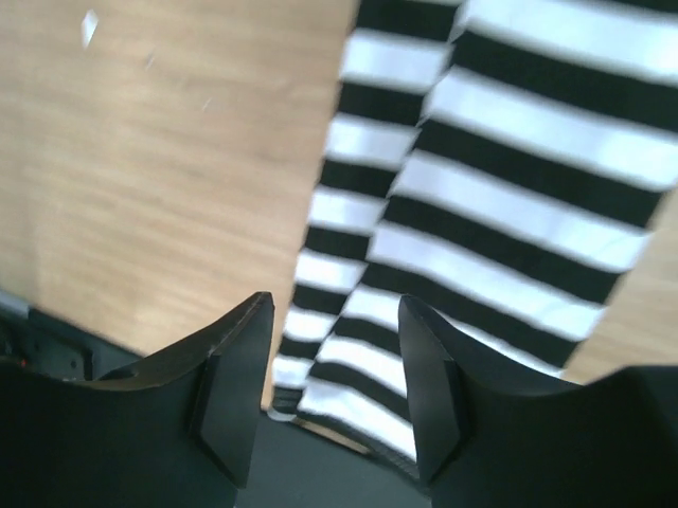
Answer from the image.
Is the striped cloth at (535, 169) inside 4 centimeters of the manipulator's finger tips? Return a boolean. false
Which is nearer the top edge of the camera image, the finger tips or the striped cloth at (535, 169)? The striped cloth at (535, 169) is closer to the top edge than the finger tips.
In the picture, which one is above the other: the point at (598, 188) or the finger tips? The point at (598, 188) appears above the finger tips in the picture.
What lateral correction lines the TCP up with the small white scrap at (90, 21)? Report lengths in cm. Looks like 14.8 centimeters left.
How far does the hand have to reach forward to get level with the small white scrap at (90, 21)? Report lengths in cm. Roughly 18.2 centimeters ahead of the tips.
